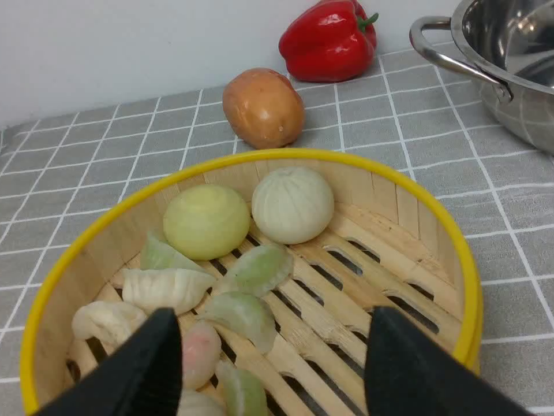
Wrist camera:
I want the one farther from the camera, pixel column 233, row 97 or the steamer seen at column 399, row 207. Pixel column 233, row 97.
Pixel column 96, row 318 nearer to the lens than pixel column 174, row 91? Yes.
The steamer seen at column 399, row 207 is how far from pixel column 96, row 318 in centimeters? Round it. Around 19 centimetres.
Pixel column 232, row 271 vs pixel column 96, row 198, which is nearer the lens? Pixel column 232, row 271.
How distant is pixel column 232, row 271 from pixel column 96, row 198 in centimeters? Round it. Around 17 centimetres.
